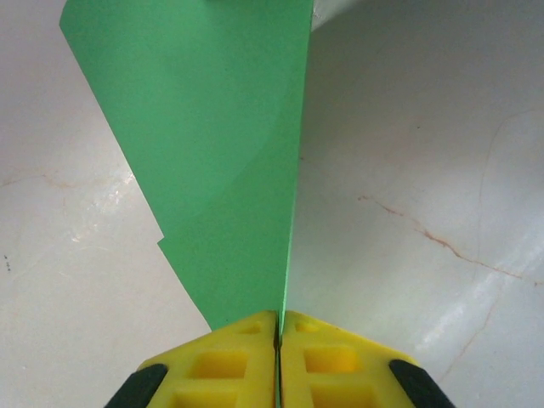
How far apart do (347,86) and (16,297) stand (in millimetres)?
153

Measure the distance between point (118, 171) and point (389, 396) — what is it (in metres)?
0.118

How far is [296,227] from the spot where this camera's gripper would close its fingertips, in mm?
36

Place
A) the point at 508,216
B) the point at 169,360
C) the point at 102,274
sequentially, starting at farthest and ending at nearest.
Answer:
the point at 102,274 > the point at 508,216 > the point at 169,360

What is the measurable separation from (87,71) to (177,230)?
7.5 centimetres

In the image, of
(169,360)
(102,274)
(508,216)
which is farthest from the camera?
(102,274)

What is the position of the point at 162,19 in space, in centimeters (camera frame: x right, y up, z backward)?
(-4.3, 7.1, -12.9)

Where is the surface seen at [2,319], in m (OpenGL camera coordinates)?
(-0.110, -0.047, -0.135)

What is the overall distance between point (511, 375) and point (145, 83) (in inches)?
6.34

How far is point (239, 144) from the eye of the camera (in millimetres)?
122

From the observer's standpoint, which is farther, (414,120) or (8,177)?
(8,177)

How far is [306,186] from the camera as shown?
11.7 centimetres

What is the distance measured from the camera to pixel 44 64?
0.138m

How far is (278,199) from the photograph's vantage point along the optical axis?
0.389 feet

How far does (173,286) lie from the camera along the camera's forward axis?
0.123 metres

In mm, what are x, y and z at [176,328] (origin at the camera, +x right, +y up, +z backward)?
(-35, -46, -122)

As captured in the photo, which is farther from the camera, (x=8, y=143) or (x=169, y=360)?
(x=8, y=143)

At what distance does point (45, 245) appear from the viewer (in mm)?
133

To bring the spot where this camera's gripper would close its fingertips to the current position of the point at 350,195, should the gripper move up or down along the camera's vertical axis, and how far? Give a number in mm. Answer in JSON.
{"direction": "up", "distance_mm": 37}

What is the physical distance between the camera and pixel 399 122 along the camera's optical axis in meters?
0.113

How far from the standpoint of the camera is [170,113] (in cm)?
12.7

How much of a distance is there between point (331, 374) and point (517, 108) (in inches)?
4.07

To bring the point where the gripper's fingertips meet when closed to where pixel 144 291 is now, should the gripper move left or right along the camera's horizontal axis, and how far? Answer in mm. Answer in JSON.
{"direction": "left", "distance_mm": 49}

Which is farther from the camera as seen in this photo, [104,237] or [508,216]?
[104,237]

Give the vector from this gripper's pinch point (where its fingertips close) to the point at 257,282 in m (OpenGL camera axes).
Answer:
(-0.007, 0.007, -0.023)

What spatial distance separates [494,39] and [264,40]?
7.7 centimetres

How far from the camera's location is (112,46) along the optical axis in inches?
5.23
